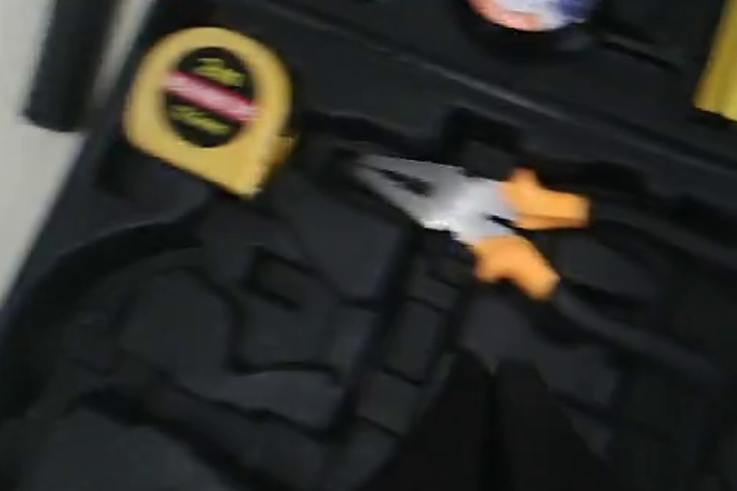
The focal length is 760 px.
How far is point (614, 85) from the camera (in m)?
0.28
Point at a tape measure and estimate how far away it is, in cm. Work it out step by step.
Location: (208, 108)
Edge pixels: (141, 70), (294, 138)
Apparent size = sqrt((294 - 141)^2 + (138 - 70)^2) = 167 px
Physical size ≈ 6.4 cm
Distance from the camera = focal length * physical size / apparent size = 760 * 6.4 / 167 = 29.1 cm
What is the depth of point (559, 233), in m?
0.28
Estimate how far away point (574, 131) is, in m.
0.27
